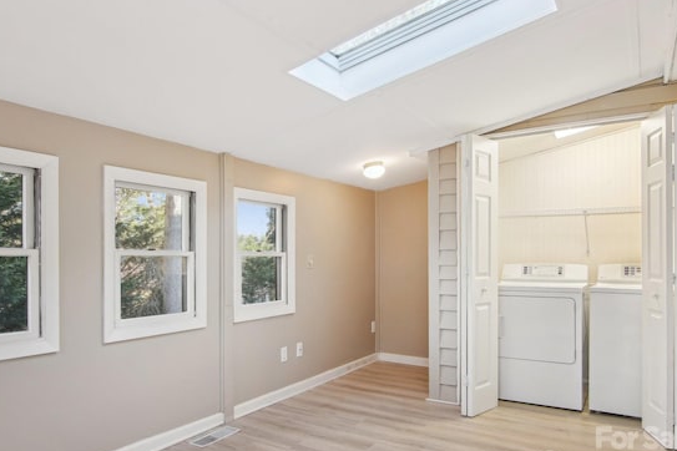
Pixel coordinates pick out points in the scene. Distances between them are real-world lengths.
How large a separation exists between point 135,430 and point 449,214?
2.84 m

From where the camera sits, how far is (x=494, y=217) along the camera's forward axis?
13.1 ft

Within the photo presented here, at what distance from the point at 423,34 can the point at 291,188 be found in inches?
81.0

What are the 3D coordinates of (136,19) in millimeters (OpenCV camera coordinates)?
(-807, -823, 1905)

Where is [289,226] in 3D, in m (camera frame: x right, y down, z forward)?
(-0.45, 0.01, 4.36)

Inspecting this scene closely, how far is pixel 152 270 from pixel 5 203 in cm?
98

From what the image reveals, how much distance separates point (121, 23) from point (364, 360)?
440 cm

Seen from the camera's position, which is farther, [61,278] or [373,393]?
[373,393]

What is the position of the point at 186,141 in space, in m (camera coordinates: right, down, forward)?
(-1.04, -0.57, 3.24)

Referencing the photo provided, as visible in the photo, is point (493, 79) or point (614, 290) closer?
point (493, 79)

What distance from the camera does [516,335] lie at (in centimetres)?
407

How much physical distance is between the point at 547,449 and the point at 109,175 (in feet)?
10.6

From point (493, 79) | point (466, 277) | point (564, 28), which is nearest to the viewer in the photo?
point (564, 28)

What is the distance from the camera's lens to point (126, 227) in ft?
9.80

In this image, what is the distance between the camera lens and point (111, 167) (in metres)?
2.81

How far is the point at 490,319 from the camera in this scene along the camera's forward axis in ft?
12.8

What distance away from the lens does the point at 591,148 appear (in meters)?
4.69

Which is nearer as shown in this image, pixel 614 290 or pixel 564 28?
pixel 564 28

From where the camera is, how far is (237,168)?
12.4 feet

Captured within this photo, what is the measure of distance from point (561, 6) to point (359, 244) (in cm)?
348

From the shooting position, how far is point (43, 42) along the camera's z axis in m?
1.95

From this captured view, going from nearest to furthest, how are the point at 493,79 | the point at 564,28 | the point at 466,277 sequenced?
the point at 564,28
the point at 493,79
the point at 466,277

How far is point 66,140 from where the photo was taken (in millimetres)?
2587
